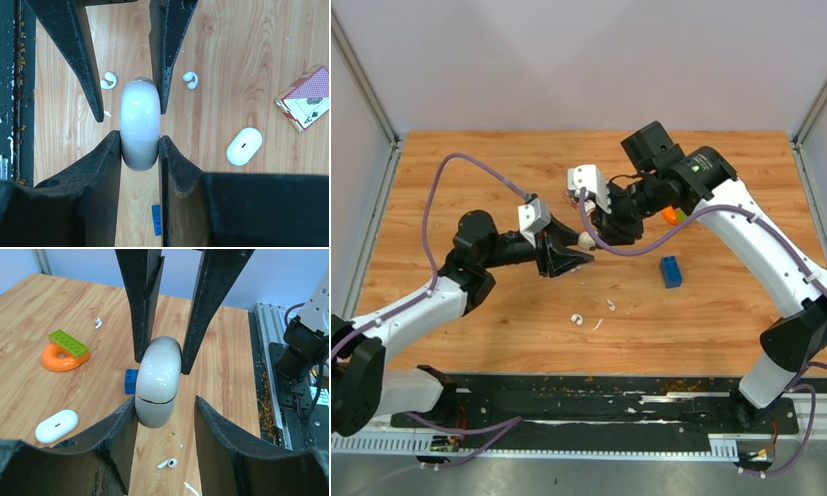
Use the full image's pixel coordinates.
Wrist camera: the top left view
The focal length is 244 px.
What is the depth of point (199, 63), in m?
0.399
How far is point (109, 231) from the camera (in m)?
0.096
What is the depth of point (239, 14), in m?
0.395
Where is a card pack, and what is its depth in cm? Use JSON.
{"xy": [311, 96], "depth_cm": 38.7}
